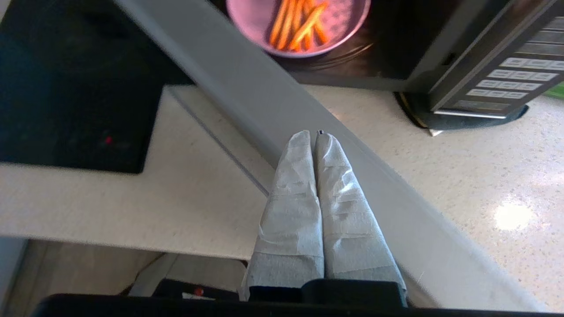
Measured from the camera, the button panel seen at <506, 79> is 299 millimetres away.
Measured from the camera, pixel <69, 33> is 423 millimetres away.
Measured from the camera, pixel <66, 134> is 394 millimetres away.
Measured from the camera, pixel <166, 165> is 382 millimetres away.
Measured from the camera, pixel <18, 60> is 418 millimetres away.
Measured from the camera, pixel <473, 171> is 363 millimetres away.
